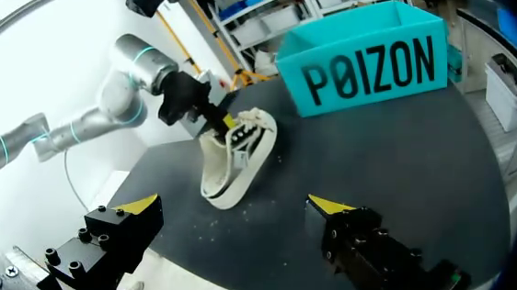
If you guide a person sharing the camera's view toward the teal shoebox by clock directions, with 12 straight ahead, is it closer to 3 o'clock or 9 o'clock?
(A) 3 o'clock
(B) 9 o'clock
A
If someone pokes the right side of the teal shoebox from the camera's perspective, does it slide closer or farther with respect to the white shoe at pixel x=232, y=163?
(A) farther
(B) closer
B
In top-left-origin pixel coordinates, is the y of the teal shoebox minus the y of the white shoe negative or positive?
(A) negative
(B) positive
A
